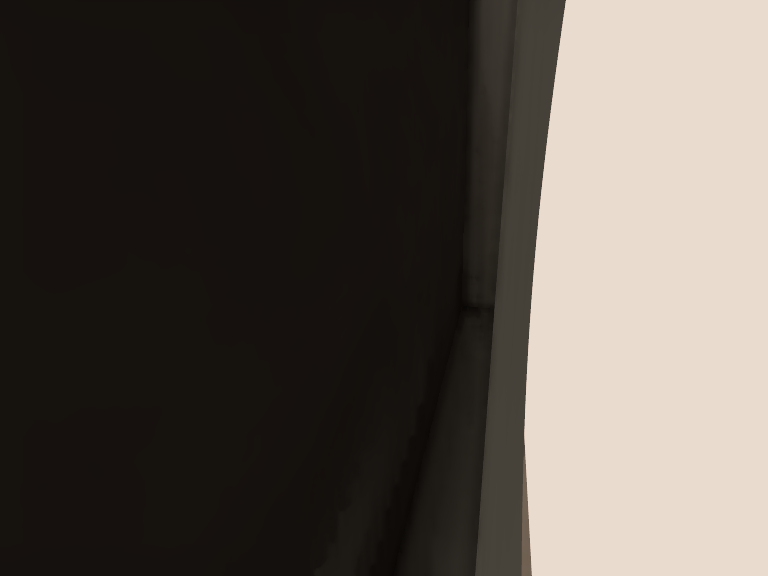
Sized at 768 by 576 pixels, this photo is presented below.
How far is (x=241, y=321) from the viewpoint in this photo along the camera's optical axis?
0.238 m

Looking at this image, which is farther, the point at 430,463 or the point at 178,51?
the point at 430,463

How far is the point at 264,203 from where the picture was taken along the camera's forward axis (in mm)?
252

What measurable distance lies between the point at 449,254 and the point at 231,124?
3.529 feet

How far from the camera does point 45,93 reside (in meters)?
0.129

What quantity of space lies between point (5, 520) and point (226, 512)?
138 millimetres

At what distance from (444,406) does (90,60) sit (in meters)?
1.218

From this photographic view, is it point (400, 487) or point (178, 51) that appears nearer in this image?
point (178, 51)

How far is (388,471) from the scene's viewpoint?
2.100ft

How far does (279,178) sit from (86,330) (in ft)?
0.563

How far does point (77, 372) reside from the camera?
14.5cm

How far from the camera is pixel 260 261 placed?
9.94 inches

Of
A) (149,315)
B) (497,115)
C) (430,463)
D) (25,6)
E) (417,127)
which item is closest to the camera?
(25,6)

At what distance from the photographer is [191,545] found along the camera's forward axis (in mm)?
210

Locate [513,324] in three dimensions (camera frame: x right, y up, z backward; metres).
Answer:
(0.013, -0.004, -0.032)

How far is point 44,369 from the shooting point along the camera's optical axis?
5.29 inches

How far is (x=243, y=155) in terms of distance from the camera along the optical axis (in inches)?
8.99

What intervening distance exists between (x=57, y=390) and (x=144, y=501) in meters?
0.086

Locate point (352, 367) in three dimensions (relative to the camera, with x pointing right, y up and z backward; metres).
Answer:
(-0.043, -0.110, -0.436)

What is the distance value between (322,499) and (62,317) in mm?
348

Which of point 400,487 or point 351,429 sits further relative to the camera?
point 400,487

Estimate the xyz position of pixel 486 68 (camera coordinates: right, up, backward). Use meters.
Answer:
(0.429, 0.919, -1.324)

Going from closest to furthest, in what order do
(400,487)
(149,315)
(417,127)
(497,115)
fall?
(149,315) → (417,127) → (400,487) → (497,115)
